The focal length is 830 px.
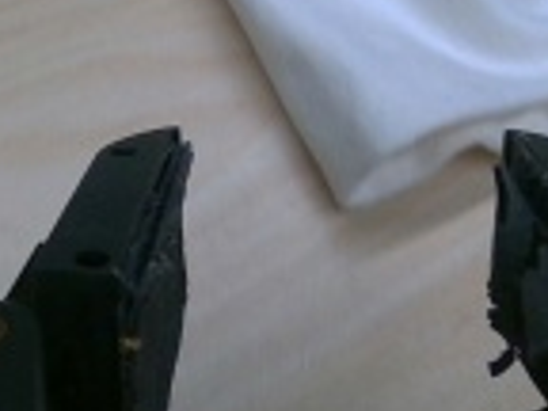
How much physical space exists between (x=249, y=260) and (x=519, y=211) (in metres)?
0.07

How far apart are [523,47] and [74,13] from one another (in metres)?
0.10

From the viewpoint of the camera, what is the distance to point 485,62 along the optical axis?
0.17m

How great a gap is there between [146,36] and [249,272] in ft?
0.20

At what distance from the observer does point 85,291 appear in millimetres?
75

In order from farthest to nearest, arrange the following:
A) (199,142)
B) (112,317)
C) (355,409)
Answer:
(199,142)
(355,409)
(112,317)

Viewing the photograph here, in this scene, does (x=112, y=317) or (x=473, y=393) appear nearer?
(x=112, y=317)

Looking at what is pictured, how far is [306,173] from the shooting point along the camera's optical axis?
0.17 m

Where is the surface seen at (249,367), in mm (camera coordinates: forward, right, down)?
(146, -4, 28)

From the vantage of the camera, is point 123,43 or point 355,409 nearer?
point 355,409

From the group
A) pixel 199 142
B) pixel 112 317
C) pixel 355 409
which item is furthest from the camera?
pixel 199 142

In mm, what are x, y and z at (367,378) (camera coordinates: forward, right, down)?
(147, 16, 30)

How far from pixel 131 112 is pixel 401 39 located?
0.188 ft

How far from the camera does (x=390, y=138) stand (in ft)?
0.50

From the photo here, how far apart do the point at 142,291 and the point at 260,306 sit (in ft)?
0.24

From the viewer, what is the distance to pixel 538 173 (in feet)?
0.30

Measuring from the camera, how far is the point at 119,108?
17.0 cm

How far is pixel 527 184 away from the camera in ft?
0.31

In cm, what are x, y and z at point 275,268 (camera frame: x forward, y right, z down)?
(15.6, 0.0, 1.2)

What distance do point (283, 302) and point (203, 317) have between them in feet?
0.05

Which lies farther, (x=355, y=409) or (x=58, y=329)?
(x=355, y=409)

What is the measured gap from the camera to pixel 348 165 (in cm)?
16.0

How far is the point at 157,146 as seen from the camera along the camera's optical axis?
0.10 m
